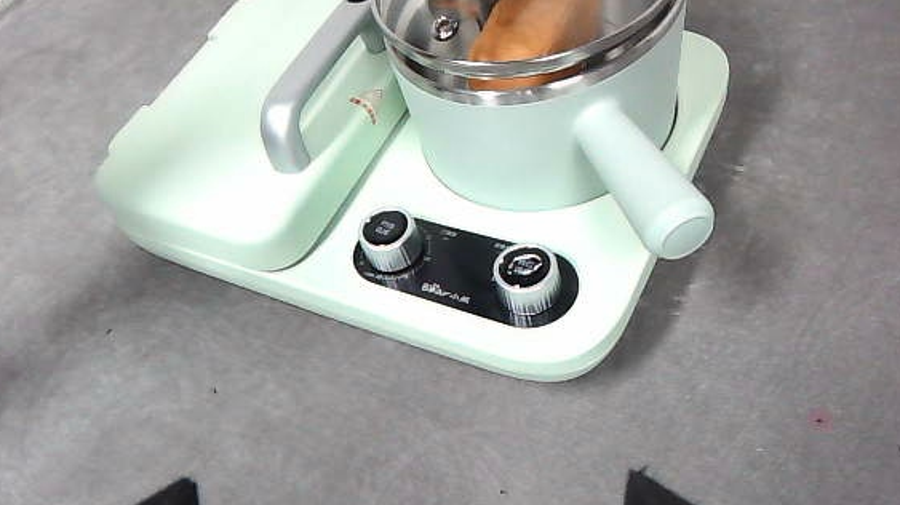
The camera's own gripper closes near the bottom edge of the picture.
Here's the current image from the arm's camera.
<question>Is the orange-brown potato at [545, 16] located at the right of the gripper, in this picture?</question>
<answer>Yes.</answer>
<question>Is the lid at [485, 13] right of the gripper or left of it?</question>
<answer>Right.</answer>
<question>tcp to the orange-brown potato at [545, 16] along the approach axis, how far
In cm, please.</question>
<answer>30.0 cm.</answer>
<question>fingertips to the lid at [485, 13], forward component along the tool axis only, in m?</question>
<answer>0.314 m.</answer>
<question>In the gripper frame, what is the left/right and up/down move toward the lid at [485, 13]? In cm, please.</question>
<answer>3.9 cm right; 8.8 cm up.</answer>
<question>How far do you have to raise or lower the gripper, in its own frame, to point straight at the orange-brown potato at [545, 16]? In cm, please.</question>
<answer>8.6 cm up.</answer>
